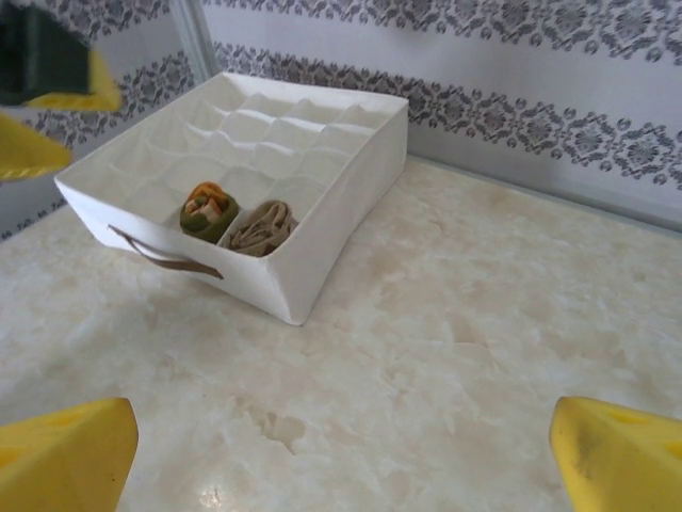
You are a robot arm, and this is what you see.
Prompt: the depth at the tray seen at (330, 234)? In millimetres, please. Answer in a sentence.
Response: In this image, the depth of the tray seen at (330, 234) is roughly 447 mm.

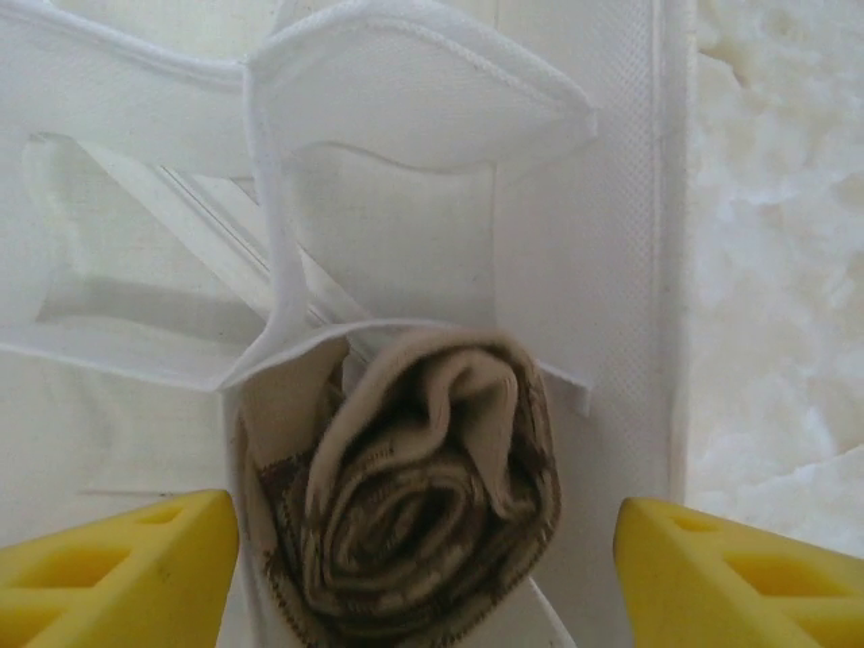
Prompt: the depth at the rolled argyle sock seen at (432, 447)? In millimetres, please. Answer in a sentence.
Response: In this image, the depth of the rolled argyle sock seen at (432, 447) is roughly 101 mm.

